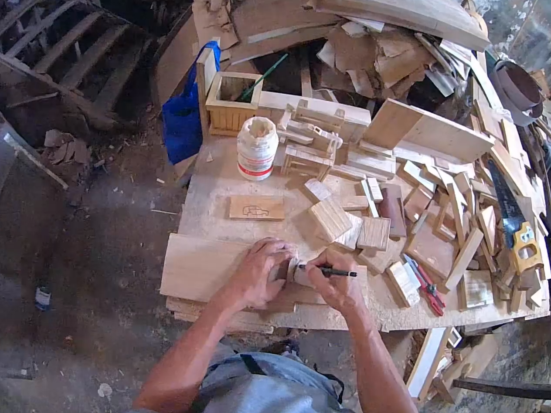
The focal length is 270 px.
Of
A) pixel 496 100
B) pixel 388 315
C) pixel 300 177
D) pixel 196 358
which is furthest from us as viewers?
pixel 496 100

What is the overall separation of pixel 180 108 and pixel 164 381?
63.6 centimetres

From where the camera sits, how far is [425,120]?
1.971 feet

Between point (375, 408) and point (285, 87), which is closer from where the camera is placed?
point (375, 408)

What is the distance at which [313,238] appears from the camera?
1.806ft

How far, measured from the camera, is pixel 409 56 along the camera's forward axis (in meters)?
0.792

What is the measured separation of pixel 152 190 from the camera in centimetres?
148.4

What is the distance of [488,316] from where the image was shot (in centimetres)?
49.8

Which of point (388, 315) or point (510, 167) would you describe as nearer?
point (388, 315)

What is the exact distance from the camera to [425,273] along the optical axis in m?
0.526

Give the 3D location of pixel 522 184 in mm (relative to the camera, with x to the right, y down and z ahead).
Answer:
(843, -93, 626)

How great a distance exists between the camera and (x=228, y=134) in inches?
23.80

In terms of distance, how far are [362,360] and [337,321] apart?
12.5 centimetres

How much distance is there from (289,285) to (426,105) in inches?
45.38

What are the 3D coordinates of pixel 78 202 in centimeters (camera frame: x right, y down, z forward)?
(-126.8, -4.5, 137.4)

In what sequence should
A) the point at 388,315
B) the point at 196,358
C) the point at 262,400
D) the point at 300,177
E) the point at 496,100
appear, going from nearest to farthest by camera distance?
the point at 262,400
the point at 196,358
the point at 388,315
the point at 300,177
the point at 496,100

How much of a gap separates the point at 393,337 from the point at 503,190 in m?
1.165

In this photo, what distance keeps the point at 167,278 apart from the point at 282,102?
451 mm

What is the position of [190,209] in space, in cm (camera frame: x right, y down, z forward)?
(-17.6, 0.5, 53.6)

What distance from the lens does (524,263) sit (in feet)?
1.360

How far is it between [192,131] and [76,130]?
1454mm

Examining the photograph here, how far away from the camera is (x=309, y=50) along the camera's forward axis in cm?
99.6

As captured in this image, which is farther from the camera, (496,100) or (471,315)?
(496,100)
